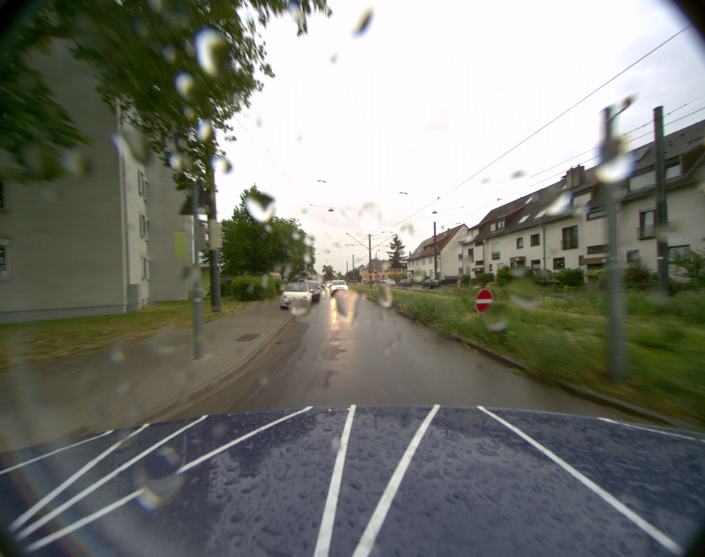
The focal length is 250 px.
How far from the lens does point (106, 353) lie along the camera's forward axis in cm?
584

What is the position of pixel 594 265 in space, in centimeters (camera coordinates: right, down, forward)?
(1996, -127, 2057)

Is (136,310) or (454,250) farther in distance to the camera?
(454,250)

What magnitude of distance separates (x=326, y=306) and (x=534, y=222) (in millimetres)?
25213

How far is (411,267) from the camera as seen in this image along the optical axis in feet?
217

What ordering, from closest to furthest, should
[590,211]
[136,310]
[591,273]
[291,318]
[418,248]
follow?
[291,318] < [136,310] < [591,273] < [590,211] < [418,248]

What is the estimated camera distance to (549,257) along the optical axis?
25.0 m

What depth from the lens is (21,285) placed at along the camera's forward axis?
9.83 metres

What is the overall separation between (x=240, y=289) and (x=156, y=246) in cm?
665

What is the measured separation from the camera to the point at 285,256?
85.5 ft

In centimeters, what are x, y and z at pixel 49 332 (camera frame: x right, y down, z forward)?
(-980, 164, 796)

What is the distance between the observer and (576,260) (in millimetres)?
22361

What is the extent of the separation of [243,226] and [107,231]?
13480 millimetres

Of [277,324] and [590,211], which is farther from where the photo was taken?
[590,211]

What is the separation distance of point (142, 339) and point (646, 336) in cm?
1341

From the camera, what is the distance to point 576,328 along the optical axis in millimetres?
7622

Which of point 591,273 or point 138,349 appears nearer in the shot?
point 138,349

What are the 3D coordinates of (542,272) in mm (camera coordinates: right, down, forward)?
(18792, -873, 24652)

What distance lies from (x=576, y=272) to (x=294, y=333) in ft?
81.3

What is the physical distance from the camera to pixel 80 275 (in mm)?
10701

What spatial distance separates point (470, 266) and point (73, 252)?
41569mm

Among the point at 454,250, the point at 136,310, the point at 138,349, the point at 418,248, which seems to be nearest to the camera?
the point at 138,349

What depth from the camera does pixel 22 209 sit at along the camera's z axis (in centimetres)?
986
